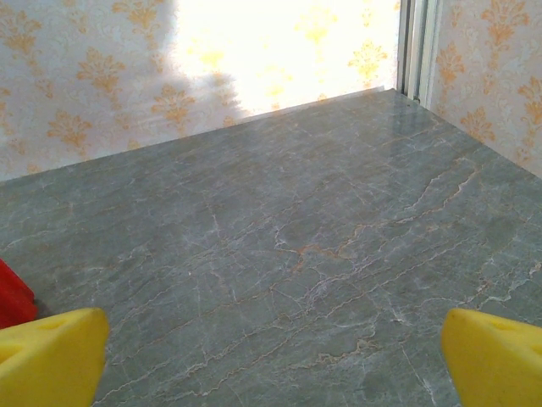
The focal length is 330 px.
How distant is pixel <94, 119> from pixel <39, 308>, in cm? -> 28.3 centimeters
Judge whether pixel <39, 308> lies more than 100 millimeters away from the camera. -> Yes
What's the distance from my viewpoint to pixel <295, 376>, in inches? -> 7.0 inches
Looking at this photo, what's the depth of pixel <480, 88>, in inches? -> 15.2 inches
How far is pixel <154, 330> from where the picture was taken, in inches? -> 8.5 inches
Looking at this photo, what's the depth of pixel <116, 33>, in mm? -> 397 millimeters
